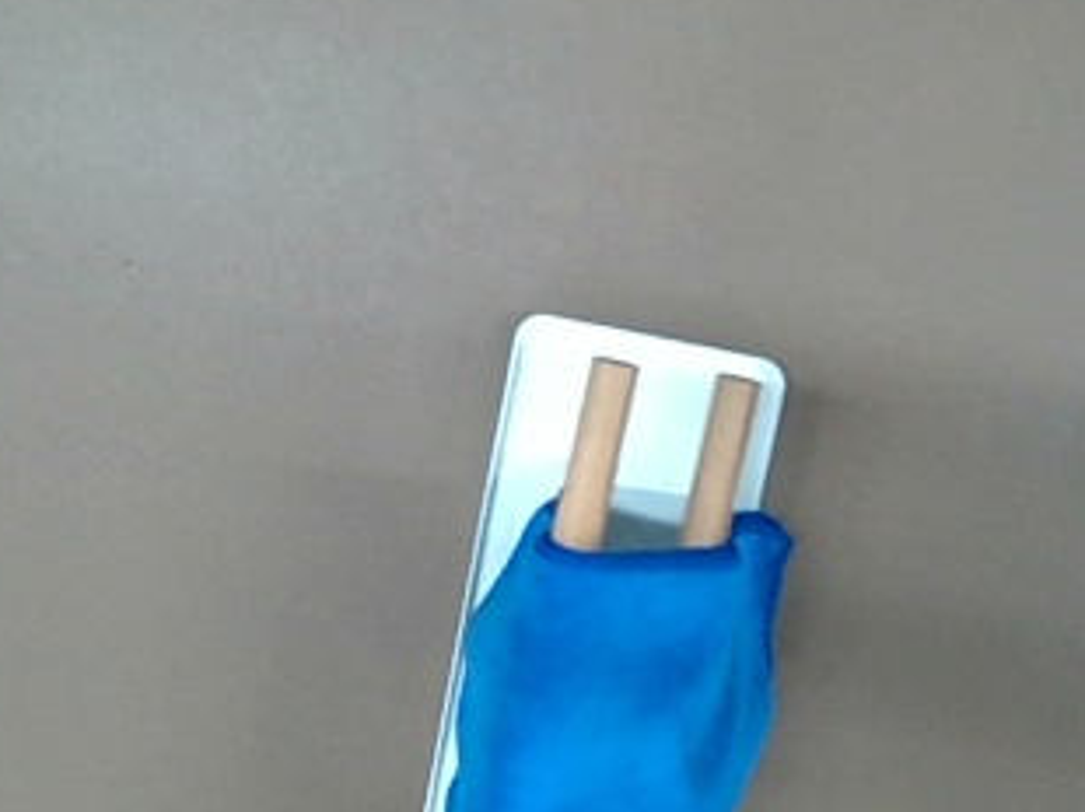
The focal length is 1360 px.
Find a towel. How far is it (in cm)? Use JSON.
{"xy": [614, 712], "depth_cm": 43.8}
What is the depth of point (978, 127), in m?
0.535
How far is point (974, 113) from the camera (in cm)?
53.4
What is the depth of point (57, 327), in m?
0.547
